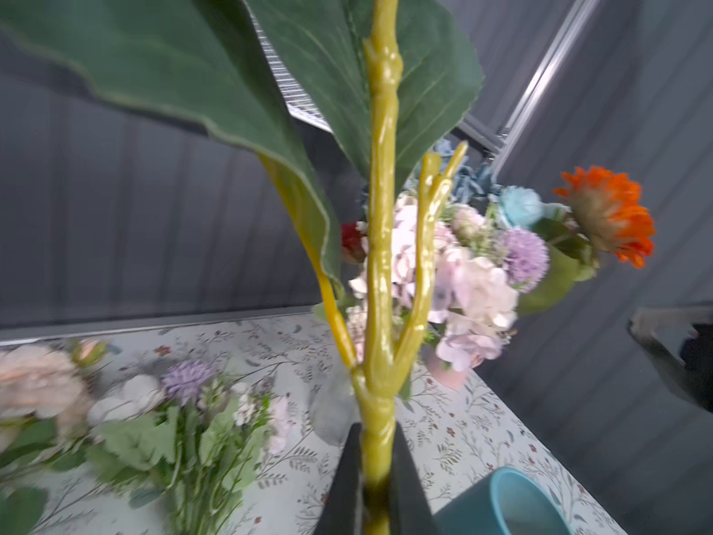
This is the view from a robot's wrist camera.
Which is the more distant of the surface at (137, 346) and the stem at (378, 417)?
the surface at (137, 346)

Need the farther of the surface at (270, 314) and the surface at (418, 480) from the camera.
the surface at (270, 314)

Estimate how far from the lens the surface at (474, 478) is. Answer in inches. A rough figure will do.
~19in

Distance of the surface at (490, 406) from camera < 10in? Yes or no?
no

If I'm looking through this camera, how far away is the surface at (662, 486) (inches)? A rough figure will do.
~20in

